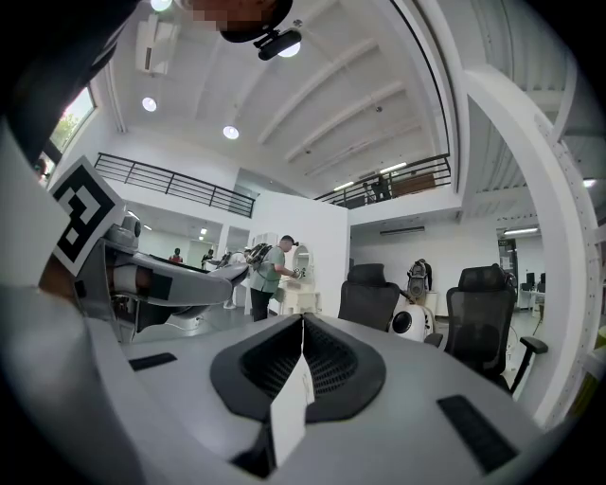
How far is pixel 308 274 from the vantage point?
7.529ft

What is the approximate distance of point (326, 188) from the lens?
7453 millimetres

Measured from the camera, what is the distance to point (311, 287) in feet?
7.09

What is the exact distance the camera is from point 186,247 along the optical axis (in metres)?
5.26

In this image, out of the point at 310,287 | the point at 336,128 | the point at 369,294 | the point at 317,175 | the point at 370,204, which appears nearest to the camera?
the point at 369,294

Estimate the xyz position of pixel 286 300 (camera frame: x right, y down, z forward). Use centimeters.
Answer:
(-25.0, 83.9, 201.7)

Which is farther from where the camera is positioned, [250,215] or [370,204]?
[250,215]

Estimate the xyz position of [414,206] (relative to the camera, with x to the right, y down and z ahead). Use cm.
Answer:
(222.9, -75.9, 242.0)

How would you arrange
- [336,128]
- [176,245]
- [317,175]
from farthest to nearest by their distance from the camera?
[317,175] > [176,245] > [336,128]

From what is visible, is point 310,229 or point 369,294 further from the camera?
point 310,229

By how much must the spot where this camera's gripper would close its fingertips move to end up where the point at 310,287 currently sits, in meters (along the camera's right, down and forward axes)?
(0.110, 0.623, 2.048)

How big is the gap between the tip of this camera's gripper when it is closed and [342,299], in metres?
1.18

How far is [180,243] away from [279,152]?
5.93 m

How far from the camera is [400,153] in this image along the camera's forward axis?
4503 mm

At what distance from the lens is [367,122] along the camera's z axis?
373.2cm

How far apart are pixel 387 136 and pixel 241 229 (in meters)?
6.11

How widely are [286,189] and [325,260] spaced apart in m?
5.26

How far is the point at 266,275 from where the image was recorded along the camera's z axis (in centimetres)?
197.7

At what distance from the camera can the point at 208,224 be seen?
14.931ft

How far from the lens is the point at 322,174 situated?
21.454 feet

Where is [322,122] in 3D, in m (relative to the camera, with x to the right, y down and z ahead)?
(0.668, -4.268, 4.155)

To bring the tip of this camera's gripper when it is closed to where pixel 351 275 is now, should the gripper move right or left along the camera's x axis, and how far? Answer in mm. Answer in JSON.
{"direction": "right", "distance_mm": 410}

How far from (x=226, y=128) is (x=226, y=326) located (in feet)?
16.97

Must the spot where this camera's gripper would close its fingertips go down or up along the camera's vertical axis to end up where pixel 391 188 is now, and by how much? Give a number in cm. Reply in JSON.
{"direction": "up", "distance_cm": 136.6}

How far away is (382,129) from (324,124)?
2.04m

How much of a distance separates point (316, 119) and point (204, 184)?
14.652ft

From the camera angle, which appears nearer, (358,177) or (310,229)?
(310,229)
